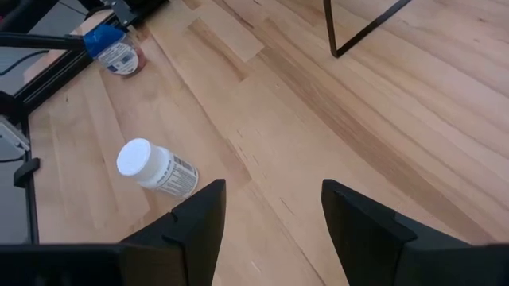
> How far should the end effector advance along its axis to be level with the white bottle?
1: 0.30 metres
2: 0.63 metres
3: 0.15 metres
3
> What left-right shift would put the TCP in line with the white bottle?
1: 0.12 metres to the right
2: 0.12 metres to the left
2
